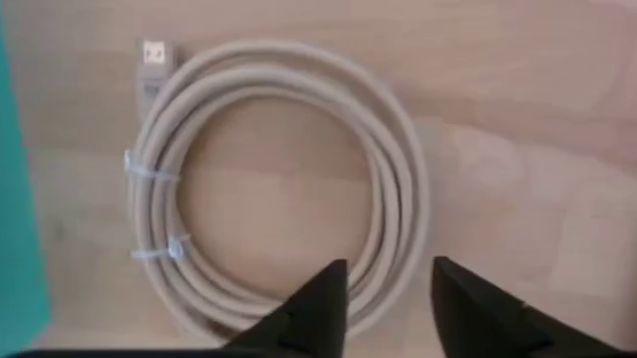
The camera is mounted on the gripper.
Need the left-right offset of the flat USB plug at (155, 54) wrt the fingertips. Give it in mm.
left by 101
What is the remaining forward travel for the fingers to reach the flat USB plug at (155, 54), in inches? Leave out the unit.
3.5
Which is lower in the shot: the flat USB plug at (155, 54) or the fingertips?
the fingertips
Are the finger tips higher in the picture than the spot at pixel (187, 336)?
yes
